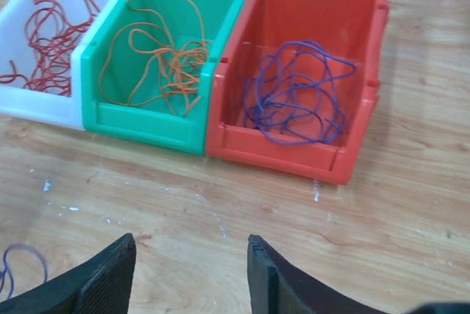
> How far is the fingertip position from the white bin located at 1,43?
About 336mm from the white bin located at 1,43.
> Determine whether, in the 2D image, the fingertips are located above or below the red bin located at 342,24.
The fingertips appear below the red bin located at 342,24 in the 2D image.
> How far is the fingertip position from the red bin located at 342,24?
About 303mm from the red bin located at 342,24.
